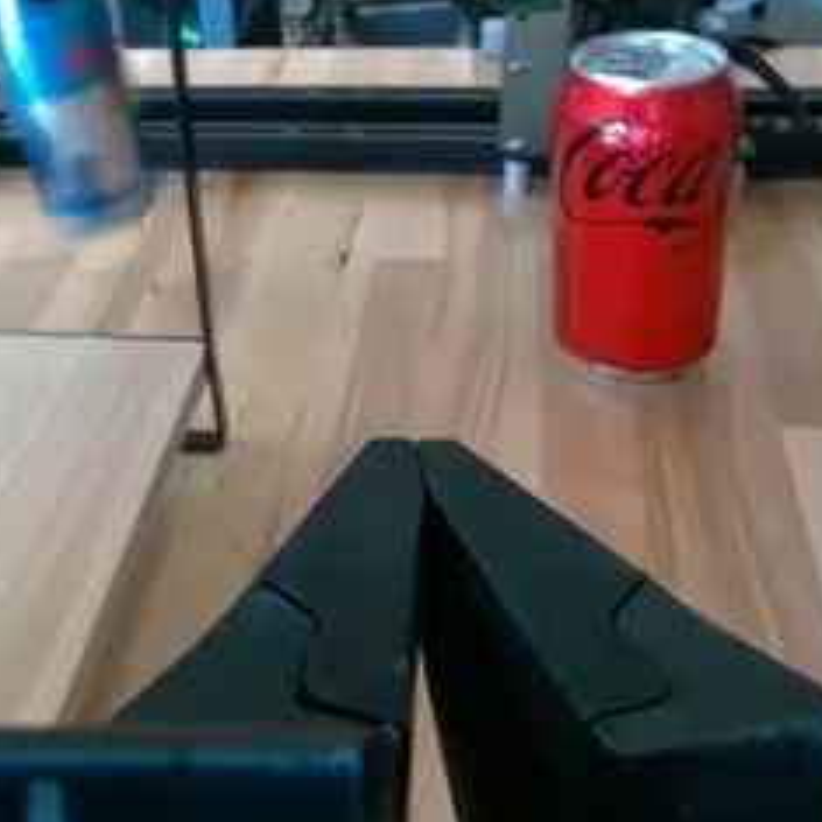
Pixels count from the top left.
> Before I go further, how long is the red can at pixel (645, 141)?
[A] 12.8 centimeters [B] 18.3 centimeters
[A] 12.8 centimeters
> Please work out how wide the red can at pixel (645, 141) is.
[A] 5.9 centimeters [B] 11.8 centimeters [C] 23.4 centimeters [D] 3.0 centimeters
[A] 5.9 centimeters
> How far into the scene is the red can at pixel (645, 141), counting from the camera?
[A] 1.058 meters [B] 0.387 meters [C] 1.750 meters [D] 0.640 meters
[B] 0.387 meters
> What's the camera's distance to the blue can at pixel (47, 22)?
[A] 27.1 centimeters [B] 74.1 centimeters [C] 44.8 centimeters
[C] 44.8 centimeters
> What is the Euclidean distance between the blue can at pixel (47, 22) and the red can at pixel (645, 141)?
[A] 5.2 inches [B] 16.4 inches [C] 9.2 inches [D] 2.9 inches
[C] 9.2 inches
